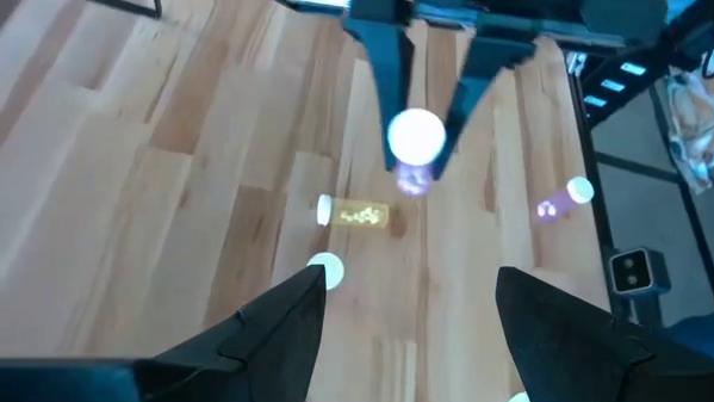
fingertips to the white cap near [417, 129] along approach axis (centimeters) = 9.0
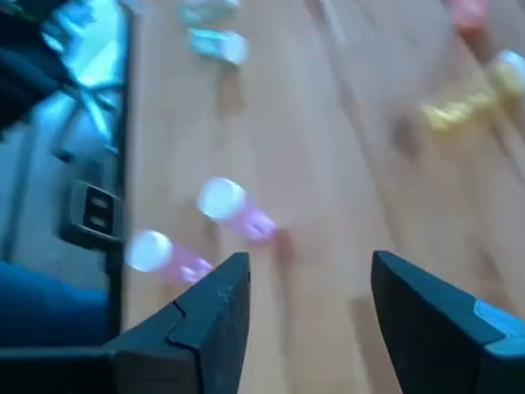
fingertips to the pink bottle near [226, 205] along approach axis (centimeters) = 12.4
